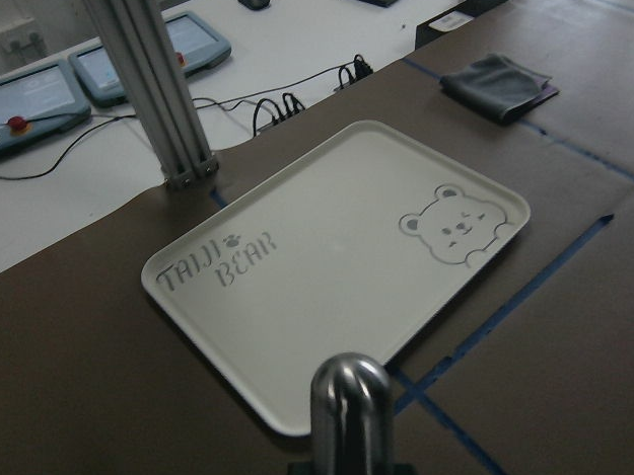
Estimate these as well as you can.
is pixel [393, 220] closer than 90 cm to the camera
yes

